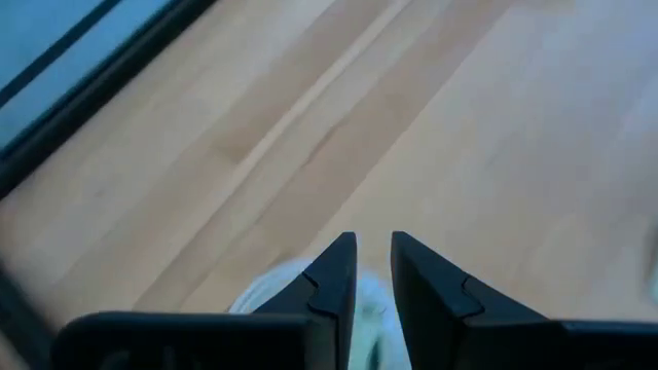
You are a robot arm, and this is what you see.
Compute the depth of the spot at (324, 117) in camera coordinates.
I'd say 300 mm.
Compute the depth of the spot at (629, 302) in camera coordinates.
I'd say 244 mm.
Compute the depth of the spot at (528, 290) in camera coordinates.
I'd say 251 mm.
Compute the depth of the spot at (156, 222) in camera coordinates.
I'd say 281 mm.
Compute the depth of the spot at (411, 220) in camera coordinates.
I'd say 270 mm.
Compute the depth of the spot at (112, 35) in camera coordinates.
I'd say 328 mm.
